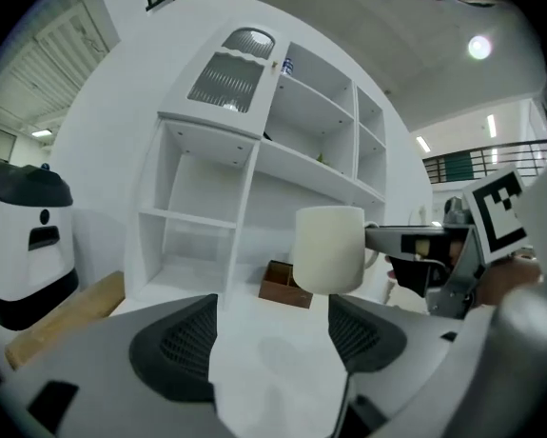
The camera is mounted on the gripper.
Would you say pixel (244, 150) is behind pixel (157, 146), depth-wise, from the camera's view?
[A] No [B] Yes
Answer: B
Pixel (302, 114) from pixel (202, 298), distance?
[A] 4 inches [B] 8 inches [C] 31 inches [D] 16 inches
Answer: C
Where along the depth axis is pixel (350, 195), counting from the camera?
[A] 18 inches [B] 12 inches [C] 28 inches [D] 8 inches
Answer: C
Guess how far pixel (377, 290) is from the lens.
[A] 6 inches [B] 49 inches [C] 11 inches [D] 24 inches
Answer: D
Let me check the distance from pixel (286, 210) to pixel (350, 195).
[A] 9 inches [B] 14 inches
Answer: B
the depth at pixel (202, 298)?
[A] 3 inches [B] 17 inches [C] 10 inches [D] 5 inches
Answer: A
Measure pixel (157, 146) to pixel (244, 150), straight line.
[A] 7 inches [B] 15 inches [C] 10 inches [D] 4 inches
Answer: C
